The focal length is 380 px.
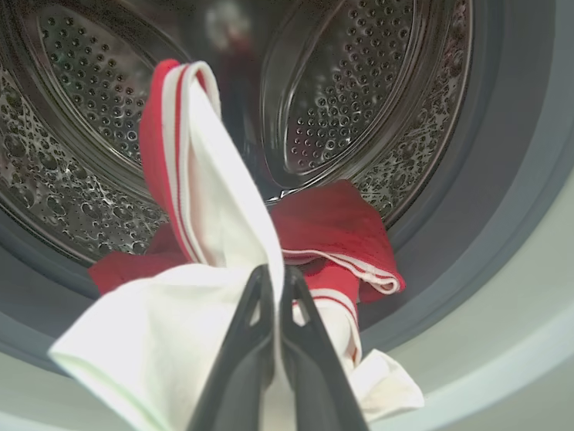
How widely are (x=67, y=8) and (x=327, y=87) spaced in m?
0.311

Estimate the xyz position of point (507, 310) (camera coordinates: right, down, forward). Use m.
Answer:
(0.121, 0.053, 0.208)

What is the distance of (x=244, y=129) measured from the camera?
0.507 m

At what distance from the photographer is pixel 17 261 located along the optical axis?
222mm

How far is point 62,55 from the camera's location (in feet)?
1.440

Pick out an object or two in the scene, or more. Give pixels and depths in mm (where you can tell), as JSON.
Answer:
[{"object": "perforated steel drum", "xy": [362, 55], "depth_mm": 466}, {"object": "clothes", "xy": [193, 170]}]

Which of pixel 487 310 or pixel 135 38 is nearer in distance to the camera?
pixel 487 310

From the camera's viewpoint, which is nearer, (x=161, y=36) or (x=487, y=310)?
(x=487, y=310)

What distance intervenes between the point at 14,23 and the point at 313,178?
15.92 inches

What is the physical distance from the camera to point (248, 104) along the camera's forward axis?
19.18 inches

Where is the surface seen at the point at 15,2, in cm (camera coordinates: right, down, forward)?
(-29.4, -23.2, 39.7)

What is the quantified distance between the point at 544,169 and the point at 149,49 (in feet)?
1.394

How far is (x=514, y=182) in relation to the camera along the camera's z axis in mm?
174

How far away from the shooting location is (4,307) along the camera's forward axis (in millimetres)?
193

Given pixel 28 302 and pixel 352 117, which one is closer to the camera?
pixel 28 302

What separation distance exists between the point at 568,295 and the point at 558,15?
144mm

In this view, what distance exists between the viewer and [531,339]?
227 mm

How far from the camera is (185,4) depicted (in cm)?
41.4
